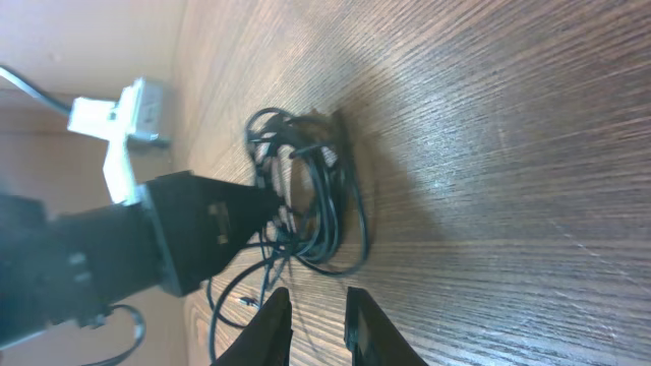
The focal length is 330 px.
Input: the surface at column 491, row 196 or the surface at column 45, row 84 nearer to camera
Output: surface at column 491, row 196
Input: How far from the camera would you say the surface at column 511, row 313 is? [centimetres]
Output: 12.0
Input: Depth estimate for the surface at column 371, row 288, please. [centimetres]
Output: 18.9
